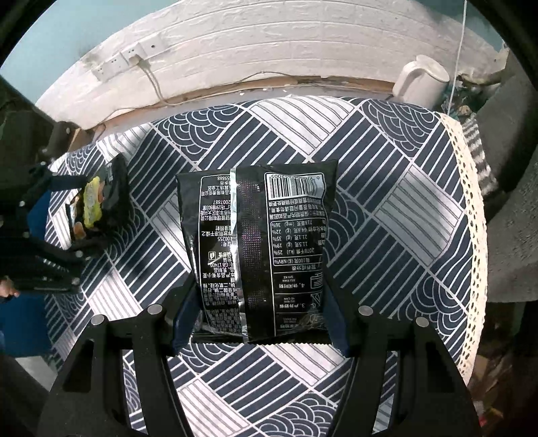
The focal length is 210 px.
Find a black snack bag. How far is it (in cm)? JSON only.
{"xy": [255, 225], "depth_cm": 9.7}
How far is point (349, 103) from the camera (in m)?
0.164
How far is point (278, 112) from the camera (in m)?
0.173
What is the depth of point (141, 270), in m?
0.182
